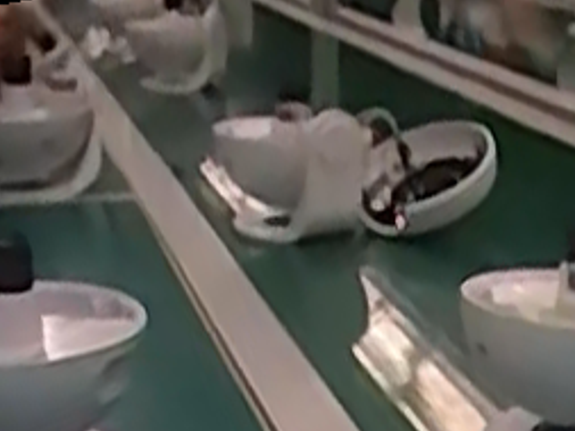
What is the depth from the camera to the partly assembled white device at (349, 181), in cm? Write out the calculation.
Edges: (199, 171), (497, 171)
True size parallel to the image plane ≈ 22.8 cm
Size in pixels = 497 − 199 = 298 px
Focal length ≈ 1500 px
Depth = focal length × true size ÷ size in pixels = 1500 × 22.8 ÷ 298 = 114.8 cm
